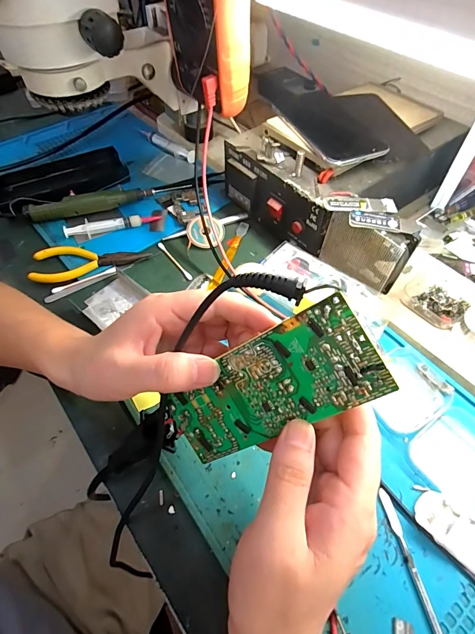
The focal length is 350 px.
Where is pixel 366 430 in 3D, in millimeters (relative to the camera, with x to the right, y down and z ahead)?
(69, 60, 185)

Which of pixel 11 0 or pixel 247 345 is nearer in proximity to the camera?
pixel 247 345

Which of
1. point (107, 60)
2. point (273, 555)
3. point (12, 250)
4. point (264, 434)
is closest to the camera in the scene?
point (273, 555)

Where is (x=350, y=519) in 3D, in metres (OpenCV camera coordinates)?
(0.053, 0.095, 0.162)

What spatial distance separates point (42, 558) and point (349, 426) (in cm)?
45.8

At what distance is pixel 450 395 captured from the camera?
30.6cm

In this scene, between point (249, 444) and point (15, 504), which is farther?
point (15, 504)

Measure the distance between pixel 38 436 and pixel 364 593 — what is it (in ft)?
3.506

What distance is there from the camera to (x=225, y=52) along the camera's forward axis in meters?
0.292

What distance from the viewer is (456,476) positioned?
26.9 centimetres

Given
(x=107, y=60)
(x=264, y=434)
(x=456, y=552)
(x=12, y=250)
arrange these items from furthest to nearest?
(x=12, y=250) > (x=107, y=60) > (x=456, y=552) > (x=264, y=434)

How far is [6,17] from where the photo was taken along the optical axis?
0.995ft

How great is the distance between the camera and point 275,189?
379 mm

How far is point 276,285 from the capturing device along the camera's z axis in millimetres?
166

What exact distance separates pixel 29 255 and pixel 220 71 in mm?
289

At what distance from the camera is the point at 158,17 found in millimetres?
426

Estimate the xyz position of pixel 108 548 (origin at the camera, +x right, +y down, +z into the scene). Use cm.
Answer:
(-17.0, 30.6, 45.9)

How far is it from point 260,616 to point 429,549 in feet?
0.519

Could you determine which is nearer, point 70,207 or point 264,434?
point 264,434

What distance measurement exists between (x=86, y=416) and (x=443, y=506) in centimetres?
29.5

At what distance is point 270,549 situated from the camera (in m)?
0.153

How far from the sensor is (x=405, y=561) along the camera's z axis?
24.0cm

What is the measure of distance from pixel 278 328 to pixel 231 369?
0.039 m
